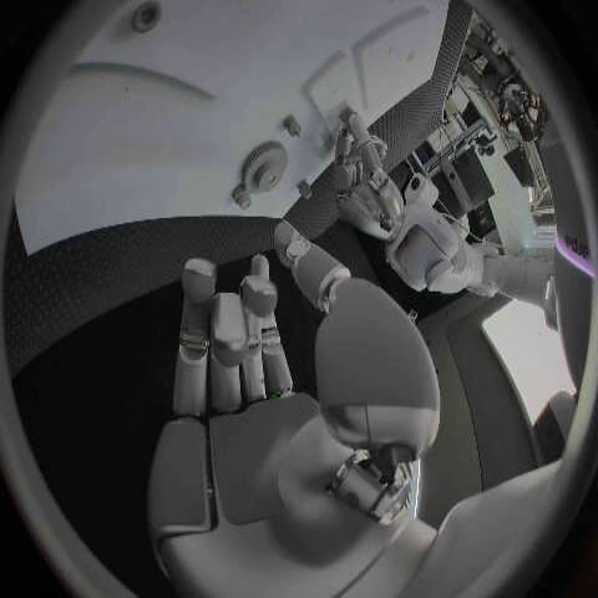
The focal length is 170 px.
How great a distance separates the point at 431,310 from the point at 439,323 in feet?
0.762

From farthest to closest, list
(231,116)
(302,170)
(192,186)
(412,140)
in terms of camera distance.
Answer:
1. (412,140)
2. (302,170)
3. (192,186)
4. (231,116)

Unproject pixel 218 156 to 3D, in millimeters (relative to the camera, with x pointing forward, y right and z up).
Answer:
(127, -71, 106)

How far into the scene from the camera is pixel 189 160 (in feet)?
0.355

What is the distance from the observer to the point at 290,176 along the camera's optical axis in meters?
0.233

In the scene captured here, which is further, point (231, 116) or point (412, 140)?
point (412, 140)

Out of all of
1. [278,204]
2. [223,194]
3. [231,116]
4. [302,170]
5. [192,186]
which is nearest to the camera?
[231,116]

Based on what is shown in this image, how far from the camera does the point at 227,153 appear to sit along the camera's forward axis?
131 millimetres

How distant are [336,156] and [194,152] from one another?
0.195 meters

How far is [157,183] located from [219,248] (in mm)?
179

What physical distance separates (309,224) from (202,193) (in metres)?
0.413

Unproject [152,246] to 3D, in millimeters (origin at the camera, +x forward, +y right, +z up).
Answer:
(151, -166, 49)

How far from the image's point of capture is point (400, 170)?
1093 mm

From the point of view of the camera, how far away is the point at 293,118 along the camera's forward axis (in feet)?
0.445

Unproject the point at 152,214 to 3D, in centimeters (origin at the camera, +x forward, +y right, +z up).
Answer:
(11.9, -13.6, 6.4)

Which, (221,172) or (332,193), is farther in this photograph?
(332,193)

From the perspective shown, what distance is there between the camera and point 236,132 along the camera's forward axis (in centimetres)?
11.7

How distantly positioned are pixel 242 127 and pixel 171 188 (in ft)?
0.256

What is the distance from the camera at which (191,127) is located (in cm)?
8.6

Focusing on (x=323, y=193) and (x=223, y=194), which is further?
(x=323, y=193)

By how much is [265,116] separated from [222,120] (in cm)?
4.3

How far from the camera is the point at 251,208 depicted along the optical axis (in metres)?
0.241

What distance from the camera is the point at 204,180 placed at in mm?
138
